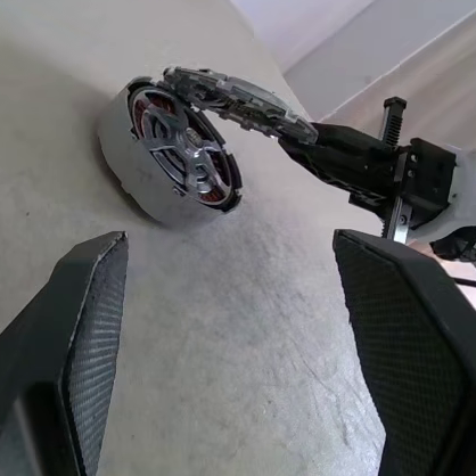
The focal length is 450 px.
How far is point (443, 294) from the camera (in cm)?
6.9
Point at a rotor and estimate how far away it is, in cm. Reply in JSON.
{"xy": [187, 152], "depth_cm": 24.4}
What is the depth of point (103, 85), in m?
0.29
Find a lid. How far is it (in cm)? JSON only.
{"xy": [238, 105], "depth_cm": 25.5}
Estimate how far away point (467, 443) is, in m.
0.06
